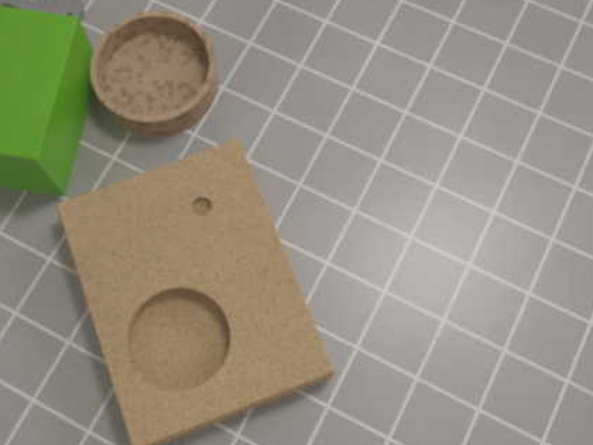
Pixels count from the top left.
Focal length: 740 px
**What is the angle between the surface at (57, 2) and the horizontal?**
0 deg

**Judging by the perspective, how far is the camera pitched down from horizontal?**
71 deg

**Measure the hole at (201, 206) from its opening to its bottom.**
0.004 m

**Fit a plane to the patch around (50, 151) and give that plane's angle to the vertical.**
0 deg

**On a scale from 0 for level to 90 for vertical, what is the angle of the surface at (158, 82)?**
0 deg

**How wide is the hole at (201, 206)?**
0.008 m

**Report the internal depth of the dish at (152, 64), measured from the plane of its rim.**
0.012 m

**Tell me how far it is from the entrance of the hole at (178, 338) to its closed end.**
0.009 m

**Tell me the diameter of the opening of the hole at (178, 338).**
0.040 m

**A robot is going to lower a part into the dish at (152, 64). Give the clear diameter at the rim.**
0.050 m

